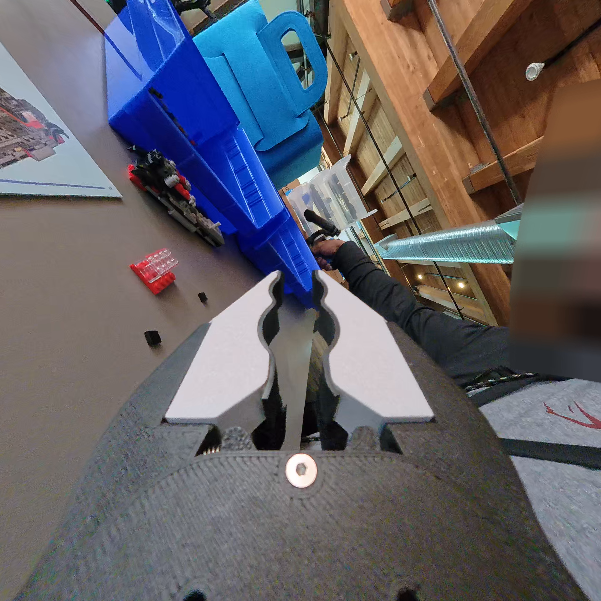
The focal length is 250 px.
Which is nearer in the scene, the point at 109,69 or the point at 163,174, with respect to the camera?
the point at 163,174

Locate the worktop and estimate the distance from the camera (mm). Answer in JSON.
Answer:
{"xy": [65, 325], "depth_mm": 111}

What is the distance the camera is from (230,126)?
50.9cm

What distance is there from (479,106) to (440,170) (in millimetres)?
1188

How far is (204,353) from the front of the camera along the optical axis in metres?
0.08

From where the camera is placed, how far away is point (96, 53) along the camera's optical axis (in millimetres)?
292

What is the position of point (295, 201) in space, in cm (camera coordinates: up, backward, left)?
(69.4, -176.7, 3.8)

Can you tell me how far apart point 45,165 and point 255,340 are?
16.7cm

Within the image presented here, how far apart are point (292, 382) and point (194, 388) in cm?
28.7

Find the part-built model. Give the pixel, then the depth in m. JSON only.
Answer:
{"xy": [175, 198], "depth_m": 0.248}

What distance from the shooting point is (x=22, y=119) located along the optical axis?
0.14 metres

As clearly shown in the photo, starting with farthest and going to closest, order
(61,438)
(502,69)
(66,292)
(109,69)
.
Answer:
(502,69)
(109,69)
(66,292)
(61,438)

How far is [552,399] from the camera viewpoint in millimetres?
268

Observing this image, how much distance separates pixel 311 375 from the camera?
529 mm

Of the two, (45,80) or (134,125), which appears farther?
(134,125)

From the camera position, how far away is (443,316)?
0.55m

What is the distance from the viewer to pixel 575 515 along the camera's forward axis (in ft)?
0.58

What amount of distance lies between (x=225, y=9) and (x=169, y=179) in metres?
5.66

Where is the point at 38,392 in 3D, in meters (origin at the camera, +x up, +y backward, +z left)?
(-0.033, -0.091, 0.095)
